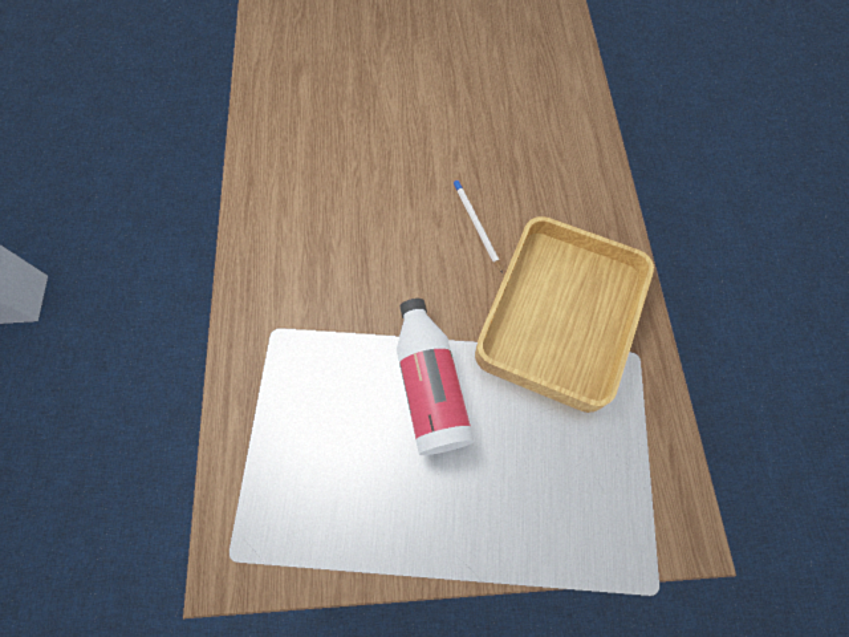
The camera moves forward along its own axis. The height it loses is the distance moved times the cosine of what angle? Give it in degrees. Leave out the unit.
22

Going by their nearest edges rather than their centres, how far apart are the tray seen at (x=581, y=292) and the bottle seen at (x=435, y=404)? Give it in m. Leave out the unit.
0.03

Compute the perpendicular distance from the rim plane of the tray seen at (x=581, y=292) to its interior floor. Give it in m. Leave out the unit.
0.03

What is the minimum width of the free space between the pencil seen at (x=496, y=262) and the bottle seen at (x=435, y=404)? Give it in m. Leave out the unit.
0.11

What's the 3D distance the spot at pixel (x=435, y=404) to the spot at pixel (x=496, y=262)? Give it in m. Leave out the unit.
0.21

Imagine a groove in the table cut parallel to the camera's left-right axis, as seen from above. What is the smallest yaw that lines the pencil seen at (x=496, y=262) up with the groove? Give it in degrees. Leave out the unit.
68

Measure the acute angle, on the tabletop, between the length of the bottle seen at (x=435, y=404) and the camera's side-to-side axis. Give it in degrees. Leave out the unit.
77

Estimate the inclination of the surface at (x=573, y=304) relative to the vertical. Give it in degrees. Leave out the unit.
90

